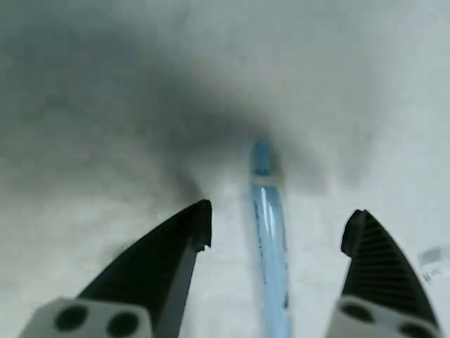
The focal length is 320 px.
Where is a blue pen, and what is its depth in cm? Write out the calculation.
Position in the image: (269, 232)
Edge pixels: (258, 240), (285, 237)
Span in the image = √((285 - 258)² + (240 - 237)²) = 27 px
Real span ≈ 1.3 cm
Distance = focal length · real span / span in the image = 320 · 1.3 / 27 = 15.4 cm
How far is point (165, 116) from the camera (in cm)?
12.8
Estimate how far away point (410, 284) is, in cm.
8.6
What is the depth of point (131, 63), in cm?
11.9
